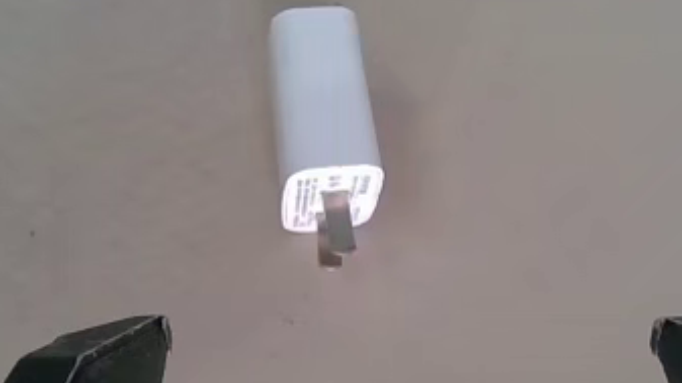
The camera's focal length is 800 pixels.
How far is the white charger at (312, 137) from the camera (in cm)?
19.8
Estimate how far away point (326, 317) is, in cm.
21.2
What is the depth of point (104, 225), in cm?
21.9
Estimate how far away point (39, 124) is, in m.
0.225
